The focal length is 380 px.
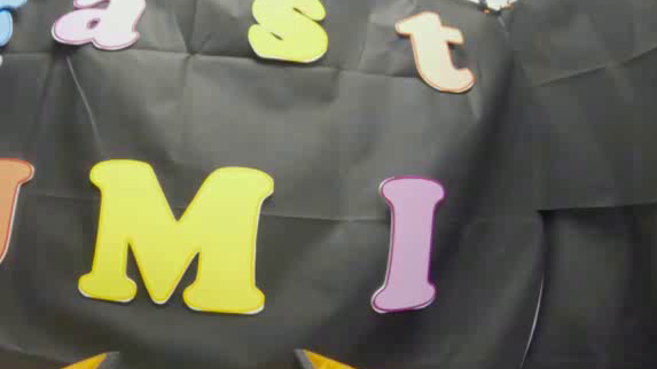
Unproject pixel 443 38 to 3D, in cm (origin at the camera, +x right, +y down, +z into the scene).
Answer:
(40.8, -51.7, 107.1)

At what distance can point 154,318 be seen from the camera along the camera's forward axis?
22.27 inches

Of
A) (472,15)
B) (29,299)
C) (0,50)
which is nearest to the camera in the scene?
(29,299)

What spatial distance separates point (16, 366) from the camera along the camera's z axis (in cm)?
43.1

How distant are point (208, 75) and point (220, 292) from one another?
1.779 feet

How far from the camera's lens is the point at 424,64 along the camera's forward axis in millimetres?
996

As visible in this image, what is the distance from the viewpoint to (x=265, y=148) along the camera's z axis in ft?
2.444

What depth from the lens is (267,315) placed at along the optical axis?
2.084 ft

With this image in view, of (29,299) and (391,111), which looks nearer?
(29,299)

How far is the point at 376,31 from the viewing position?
3.273 ft

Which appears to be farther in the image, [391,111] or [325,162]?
[391,111]

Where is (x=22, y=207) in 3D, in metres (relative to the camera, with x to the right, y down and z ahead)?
(-0.574, 0.048, 0.521)

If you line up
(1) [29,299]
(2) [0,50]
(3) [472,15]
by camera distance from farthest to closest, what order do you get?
(3) [472,15] → (2) [0,50] → (1) [29,299]

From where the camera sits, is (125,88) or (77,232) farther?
(125,88)

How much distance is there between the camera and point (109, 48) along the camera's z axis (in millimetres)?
695

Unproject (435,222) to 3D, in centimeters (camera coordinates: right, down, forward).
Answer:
(24.6, 9.2, 80.6)

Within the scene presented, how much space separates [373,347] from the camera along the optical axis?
69.3 cm

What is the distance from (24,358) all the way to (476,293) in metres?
0.986

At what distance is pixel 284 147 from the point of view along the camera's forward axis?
0.762 metres

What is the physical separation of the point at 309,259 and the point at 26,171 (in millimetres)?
601

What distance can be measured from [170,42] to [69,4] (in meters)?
0.347

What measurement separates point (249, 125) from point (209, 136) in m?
0.092

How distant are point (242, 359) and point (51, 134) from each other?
25.47 inches
